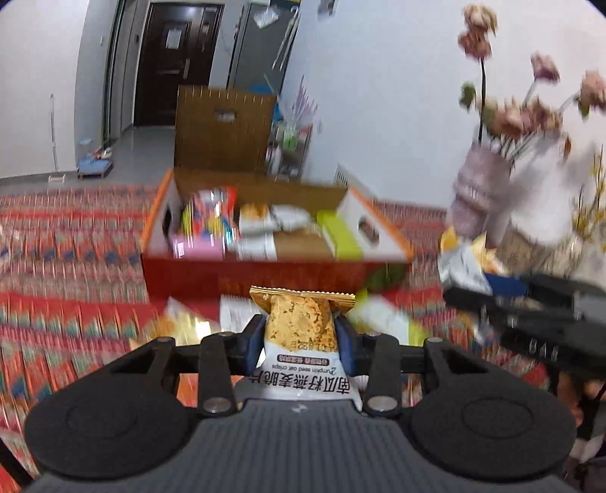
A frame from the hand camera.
### Would you say the point at column 251, row 54 lies more than 400 centimetres from where the camera is? Write 1 for yes and 0 for no.
0

### Is the point at column 247, row 58 set back farther from the camera than the red cardboard box at column 266, row 275? Write 1 for yes and 0 for no.
1

